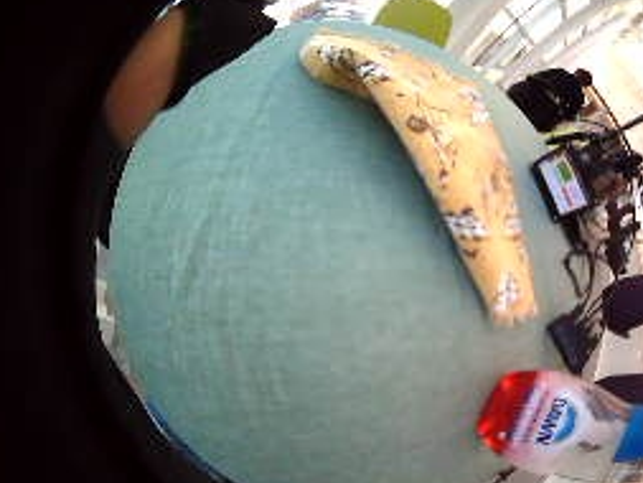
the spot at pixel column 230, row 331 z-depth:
135 mm
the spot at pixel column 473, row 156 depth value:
143 mm
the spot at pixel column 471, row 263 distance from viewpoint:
139 mm
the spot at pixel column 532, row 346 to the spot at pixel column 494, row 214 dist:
189 mm
